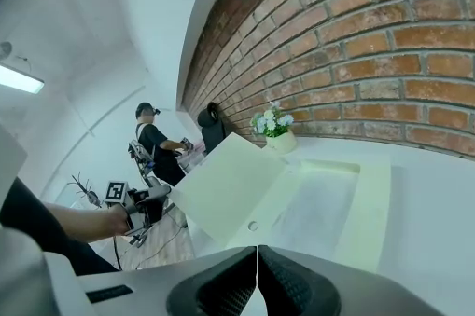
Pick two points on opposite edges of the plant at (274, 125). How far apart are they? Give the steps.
Physical size ≈ 10.7 cm
Opposite edges: (265, 111), (280, 135)
Size in the image = √((280 - 265)² + (135 - 111)²) = 28 px
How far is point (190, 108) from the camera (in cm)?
184.8
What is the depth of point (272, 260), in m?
0.08
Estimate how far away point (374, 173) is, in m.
0.23
